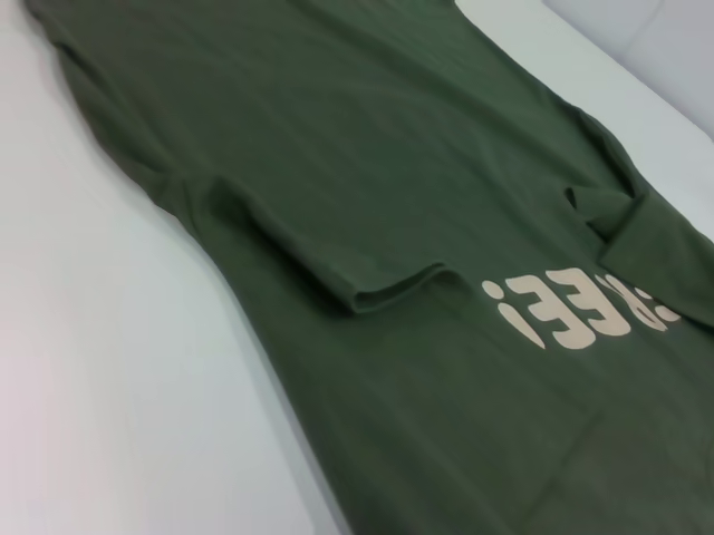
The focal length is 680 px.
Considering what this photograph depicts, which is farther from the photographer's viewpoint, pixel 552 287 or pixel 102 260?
pixel 552 287

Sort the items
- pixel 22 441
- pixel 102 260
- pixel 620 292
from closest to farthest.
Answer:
pixel 22 441
pixel 102 260
pixel 620 292

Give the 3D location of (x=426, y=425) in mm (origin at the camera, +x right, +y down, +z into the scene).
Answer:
(30, 61, 269)

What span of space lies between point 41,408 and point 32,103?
0.18 meters

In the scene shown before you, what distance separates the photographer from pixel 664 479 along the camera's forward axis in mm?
309

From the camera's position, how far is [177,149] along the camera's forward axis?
13.44 inches

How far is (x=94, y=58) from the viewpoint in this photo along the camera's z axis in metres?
0.37

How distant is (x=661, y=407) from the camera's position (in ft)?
1.16

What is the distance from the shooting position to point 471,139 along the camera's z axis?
20.55 inches

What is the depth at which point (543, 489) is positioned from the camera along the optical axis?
27.1 centimetres

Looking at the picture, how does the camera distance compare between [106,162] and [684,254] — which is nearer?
[106,162]

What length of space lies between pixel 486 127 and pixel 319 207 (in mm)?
250

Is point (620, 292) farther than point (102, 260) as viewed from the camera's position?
Yes

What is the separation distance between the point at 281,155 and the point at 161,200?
0.317 feet

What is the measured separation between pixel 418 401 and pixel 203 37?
30.5 centimetres

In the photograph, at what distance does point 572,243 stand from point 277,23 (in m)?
0.28

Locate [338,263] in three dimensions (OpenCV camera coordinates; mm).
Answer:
(-5, -4, 299)

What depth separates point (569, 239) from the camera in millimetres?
459

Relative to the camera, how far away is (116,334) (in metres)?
0.24

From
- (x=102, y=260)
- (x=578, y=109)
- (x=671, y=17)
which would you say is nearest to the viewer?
(x=102, y=260)

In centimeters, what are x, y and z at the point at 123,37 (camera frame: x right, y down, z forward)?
(-13.5, -14.1, 41.0)

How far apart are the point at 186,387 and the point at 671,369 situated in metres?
0.28

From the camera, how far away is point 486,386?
305 mm
